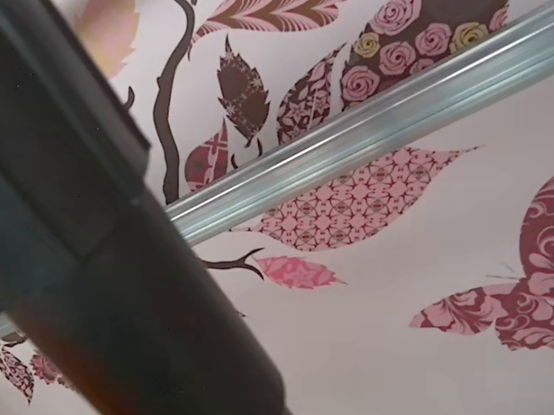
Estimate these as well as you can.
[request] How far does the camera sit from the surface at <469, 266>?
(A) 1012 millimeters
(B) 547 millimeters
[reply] B
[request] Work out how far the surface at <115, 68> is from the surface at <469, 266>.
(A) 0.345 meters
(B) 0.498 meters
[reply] A
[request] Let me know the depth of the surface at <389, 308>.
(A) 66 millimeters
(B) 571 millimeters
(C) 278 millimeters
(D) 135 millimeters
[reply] B
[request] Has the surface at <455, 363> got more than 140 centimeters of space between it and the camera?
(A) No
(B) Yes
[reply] A
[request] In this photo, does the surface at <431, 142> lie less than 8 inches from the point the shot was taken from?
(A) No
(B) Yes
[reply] A
